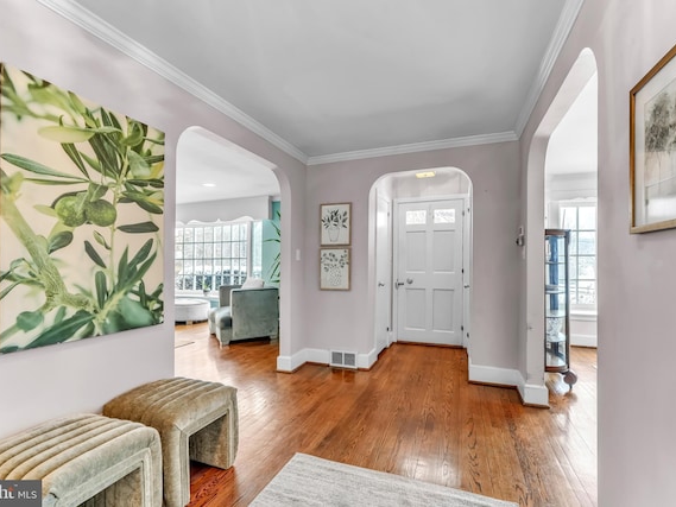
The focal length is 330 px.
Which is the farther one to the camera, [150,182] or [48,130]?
[150,182]

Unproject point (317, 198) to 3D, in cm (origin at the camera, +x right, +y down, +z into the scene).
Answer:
(-24, -67, 401)

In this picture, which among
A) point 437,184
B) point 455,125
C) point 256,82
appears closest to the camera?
point 256,82

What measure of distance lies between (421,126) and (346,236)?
4.69ft

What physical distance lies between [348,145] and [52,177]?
267cm

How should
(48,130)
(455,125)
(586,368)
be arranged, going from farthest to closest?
(586,368) → (455,125) → (48,130)

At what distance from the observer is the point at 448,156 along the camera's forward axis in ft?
11.4

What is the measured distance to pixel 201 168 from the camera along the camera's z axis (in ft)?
15.3

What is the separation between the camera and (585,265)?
16.1 feet

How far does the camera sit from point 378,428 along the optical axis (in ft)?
8.04

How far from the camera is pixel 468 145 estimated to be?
11.1 ft

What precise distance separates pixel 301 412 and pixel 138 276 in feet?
5.37

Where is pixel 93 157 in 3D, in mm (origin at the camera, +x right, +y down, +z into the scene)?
(-1288, -507, 1738)

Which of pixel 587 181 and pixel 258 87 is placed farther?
pixel 587 181

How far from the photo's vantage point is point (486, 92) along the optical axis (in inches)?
97.2

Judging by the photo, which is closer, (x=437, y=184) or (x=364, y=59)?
(x=364, y=59)

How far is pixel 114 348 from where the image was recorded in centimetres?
184

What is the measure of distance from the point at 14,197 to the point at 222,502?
175cm

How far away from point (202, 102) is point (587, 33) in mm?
2387

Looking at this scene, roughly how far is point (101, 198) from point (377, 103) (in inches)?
80.7

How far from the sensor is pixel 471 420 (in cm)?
255

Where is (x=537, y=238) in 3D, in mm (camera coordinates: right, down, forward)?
(1683, -130, 2755)

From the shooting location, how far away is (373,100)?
2618 mm
